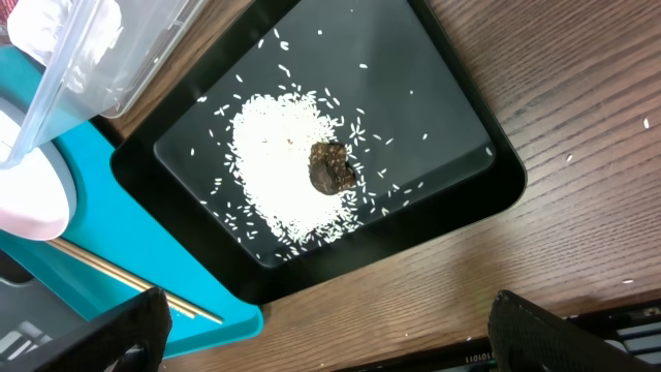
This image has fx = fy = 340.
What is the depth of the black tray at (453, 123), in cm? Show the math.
Actual span ≈ 20.1 cm
Opposite edges: (232, 25), (373, 262)
Apparent span = √((373 - 232)² + (262 - 25)²) = 276 px
Depth = focal length · actual span / apparent span = 340 · 20.1 / 276 = 24.8 cm
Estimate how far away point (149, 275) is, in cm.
41.5
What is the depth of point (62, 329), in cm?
47.3
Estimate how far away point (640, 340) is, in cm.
26.4
